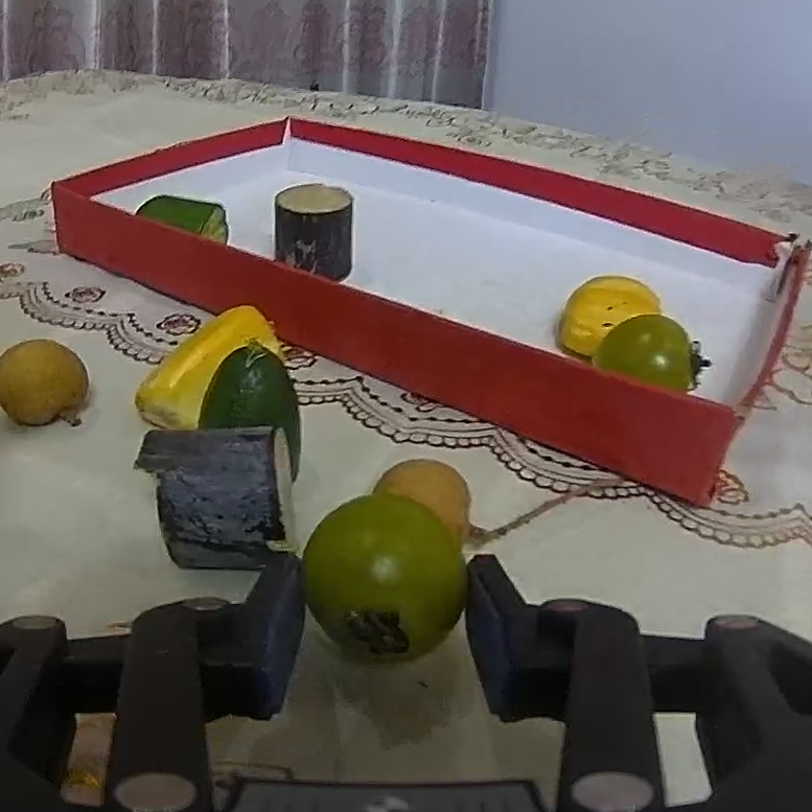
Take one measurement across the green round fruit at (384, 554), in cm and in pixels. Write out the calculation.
Physical size ≈ 3.2 cm
Opposite edges: (384, 489), (384, 662)
Size in the image = 662 − 489 = 173 px
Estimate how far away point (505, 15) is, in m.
1.329
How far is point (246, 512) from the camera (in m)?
0.177
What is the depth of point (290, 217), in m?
0.319
